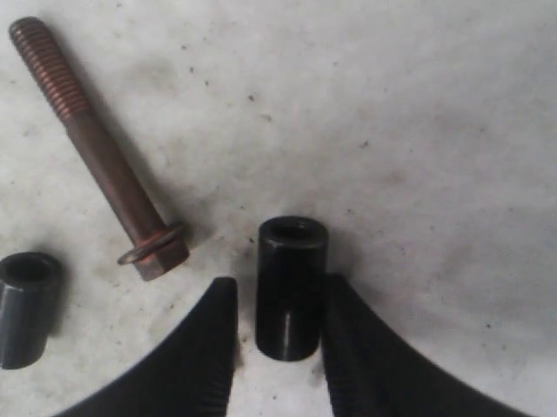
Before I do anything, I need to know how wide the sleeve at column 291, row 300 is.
16 mm.
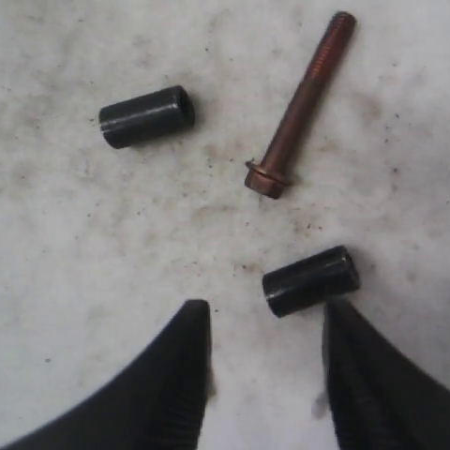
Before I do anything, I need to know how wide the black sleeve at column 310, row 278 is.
17 mm.
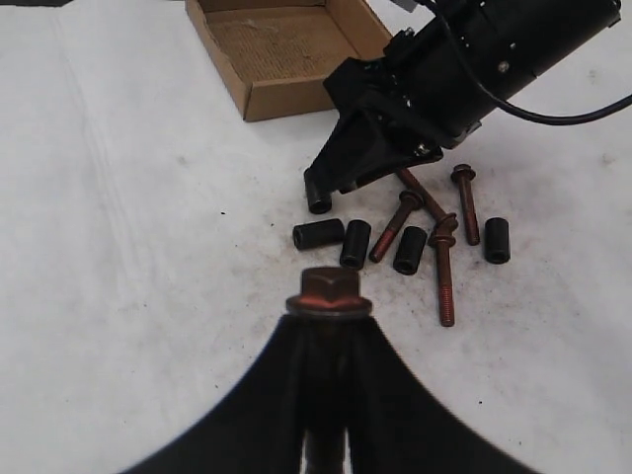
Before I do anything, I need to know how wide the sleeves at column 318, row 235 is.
17 mm.
